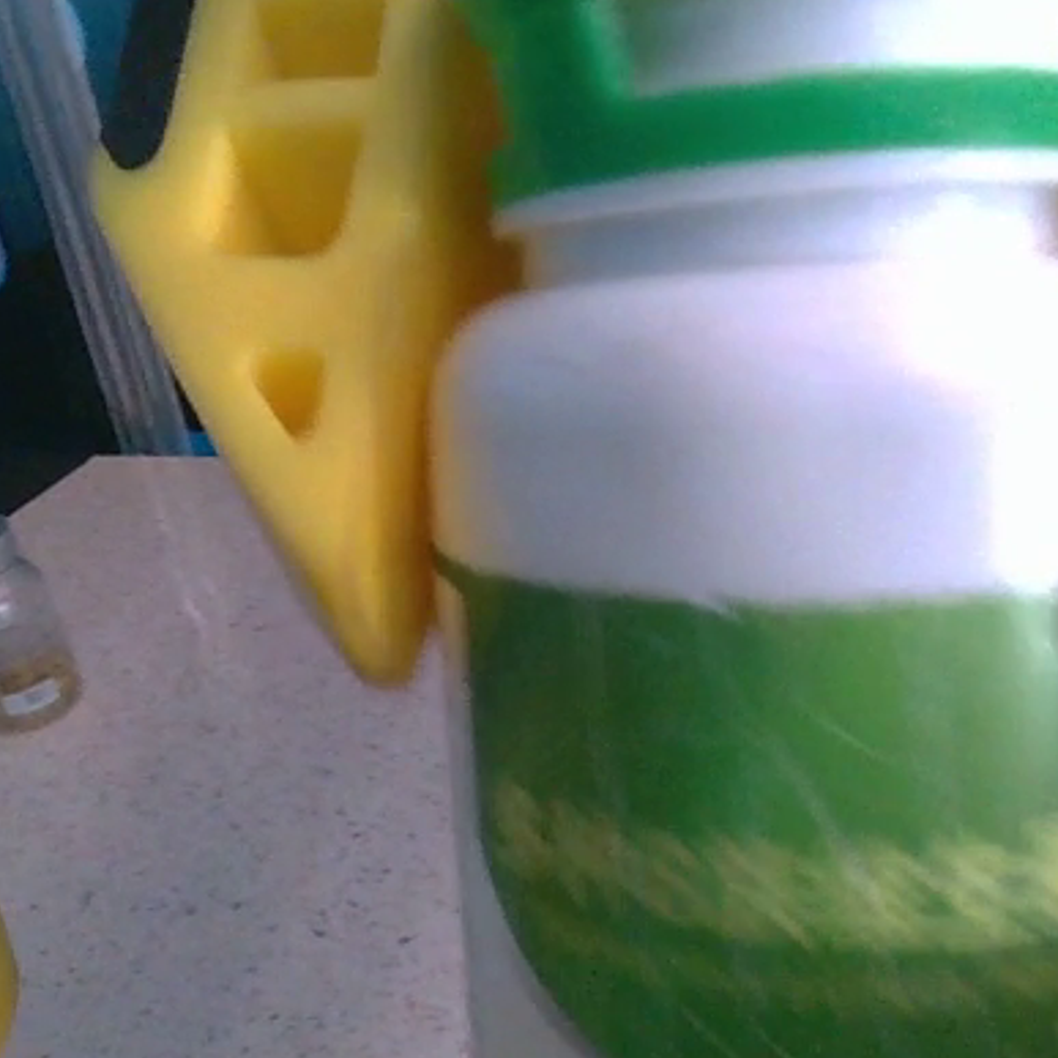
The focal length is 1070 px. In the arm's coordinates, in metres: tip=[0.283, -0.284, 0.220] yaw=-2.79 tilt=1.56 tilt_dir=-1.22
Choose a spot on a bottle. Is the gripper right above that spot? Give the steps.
Bottle: at (807, 449)
Spot straight below the gripper: (528, 955)
Gap right in the picture ~ 0.021 m
Gap up in the picture ~ -0.018 m (measured parallel to the ground, though from here the point appears above the landing spot)
Picture right, in the arm's axes = (cos(yaw), sin(yaw)) = (cos(-2.79), sin(-2.79)) = (-0.939, -0.344)
Picture up, in the arm's axes = (-sin(yaw), cos(yaw)) = (0.344, -0.939)
Move = gap right * picture right + gap up * picture up = 0.021 * (-0.939, -0.344) + (-0.018) * (0.344, -0.939) = (-0.026, 0.010) m
Target = tip + move = (0.283, -0.284) + (-0.026, 0.010) = (0.257, -0.274) m
Distance to move = sqrt((-0.026)**2 + 0.010**2) = 0.028 m
Lined up (within 0.02 m)? 0.028 >= 0.02, so no
